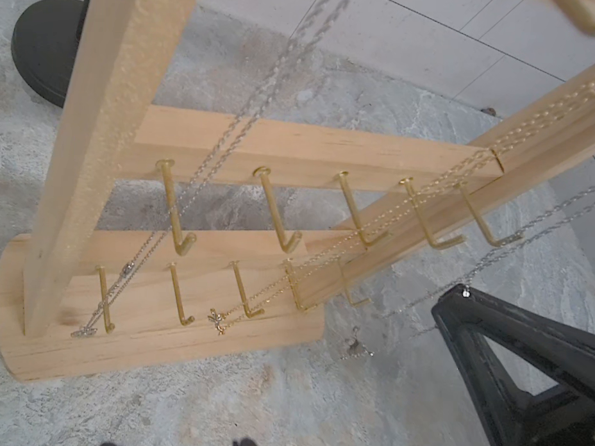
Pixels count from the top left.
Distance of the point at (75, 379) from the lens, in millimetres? 236
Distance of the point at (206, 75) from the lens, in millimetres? 416
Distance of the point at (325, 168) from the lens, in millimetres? 174
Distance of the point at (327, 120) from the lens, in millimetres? 499
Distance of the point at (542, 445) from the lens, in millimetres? 223
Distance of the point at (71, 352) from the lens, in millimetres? 232
